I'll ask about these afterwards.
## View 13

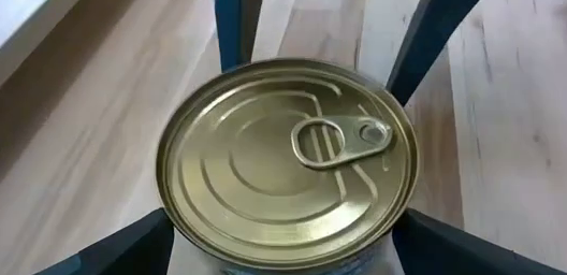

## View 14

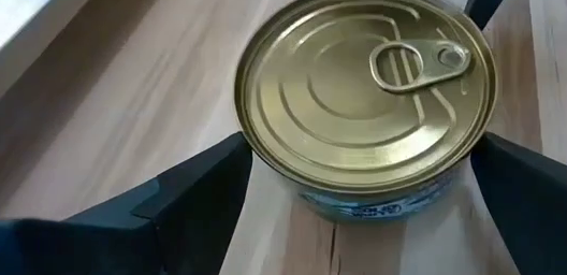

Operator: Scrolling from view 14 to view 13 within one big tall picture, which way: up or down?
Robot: Up
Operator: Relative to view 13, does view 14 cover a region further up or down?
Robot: Down
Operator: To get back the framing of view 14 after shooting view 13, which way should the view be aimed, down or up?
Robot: Down
